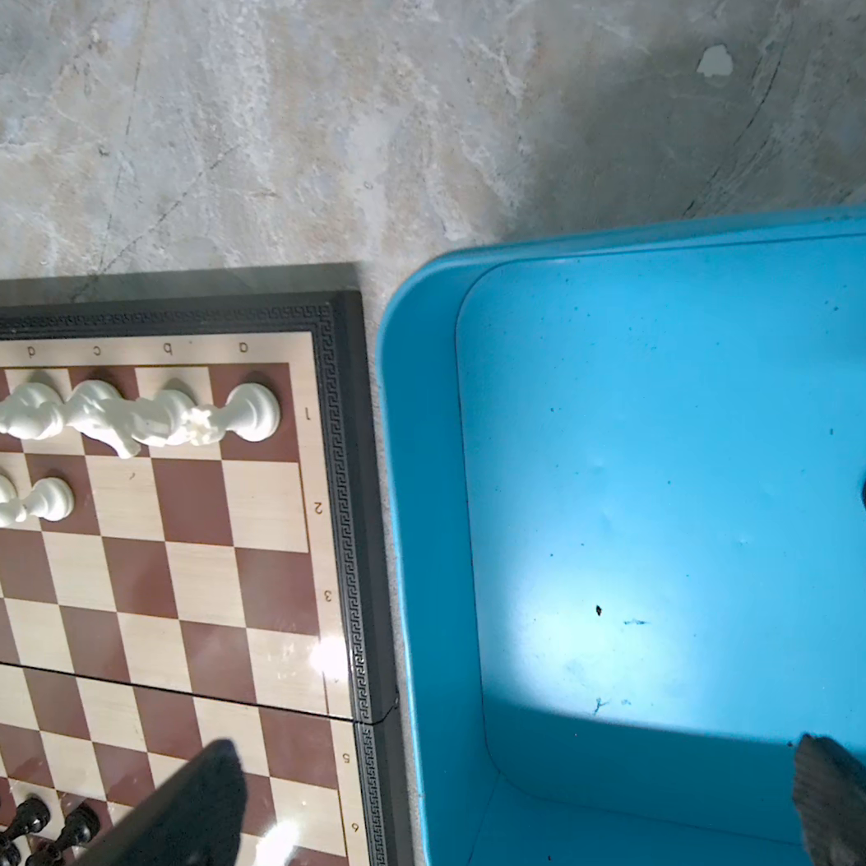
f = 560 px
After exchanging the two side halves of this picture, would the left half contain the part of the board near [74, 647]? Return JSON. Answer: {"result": "no"}
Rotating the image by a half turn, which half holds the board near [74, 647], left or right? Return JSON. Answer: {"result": "right"}
